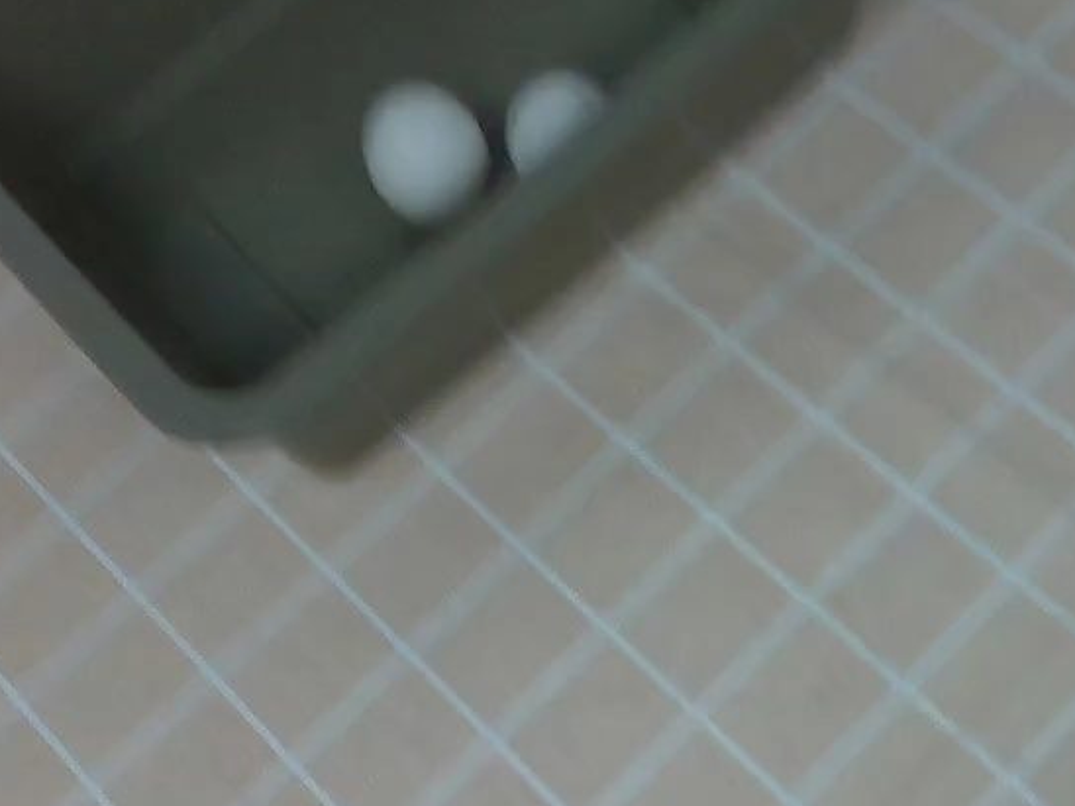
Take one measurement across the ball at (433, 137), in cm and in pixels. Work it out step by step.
Actual size ≈ 4.0 cm
Opposite edges: (378, 194), (465, 106)
Size in the image = √((465 - 378)² + (194 - 106)²) = 124 px
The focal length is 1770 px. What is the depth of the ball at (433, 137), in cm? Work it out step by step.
Distance = focal length · actual size / size in the image = 1770 · 4.0 / 124 = 57.1 cm
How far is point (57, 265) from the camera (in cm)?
50.2
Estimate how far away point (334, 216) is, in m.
0.608
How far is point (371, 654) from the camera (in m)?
0.543
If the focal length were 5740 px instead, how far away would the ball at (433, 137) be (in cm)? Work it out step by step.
Distance = focal length · actual size / size in the image = 5740 · 4.0 / 124 = 185.2 cm
